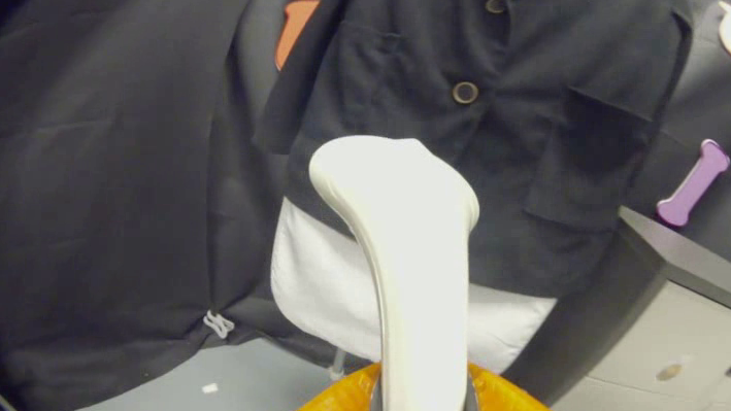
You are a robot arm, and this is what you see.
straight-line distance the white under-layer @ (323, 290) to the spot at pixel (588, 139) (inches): 13.2
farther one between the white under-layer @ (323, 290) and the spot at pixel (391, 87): white under-layer @ (323, 290)
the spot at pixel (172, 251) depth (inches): 38.2
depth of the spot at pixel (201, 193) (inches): 39.2
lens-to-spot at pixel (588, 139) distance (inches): 10.1
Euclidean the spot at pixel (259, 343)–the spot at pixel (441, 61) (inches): 54.2
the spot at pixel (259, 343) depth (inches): 49.4
